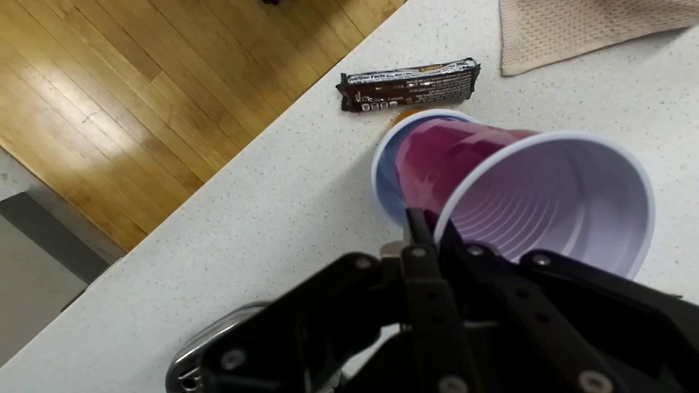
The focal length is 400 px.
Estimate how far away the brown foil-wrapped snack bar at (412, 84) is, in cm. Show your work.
Real size: about 12.1 cm
Edges: (341, 94), (476, 77)
Apparent size = sqrt((476 - 341)^2 + (94 - 77)^2) = 136 px
Distance = focal length * real size / apparent size = 400 * 12.1 / 136 = 35.6 cm
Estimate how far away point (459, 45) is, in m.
0.36
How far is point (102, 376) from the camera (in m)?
0.52
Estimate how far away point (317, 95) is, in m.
0.38
